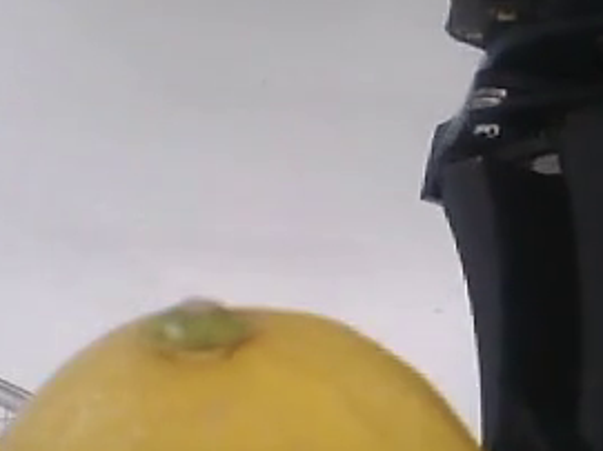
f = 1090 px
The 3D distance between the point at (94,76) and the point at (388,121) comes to 0.17 metres.
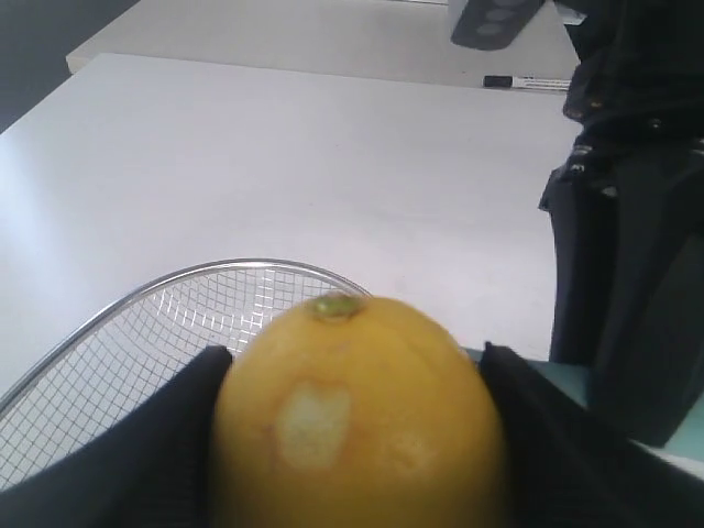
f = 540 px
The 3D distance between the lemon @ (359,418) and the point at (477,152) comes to 0.53 metres.
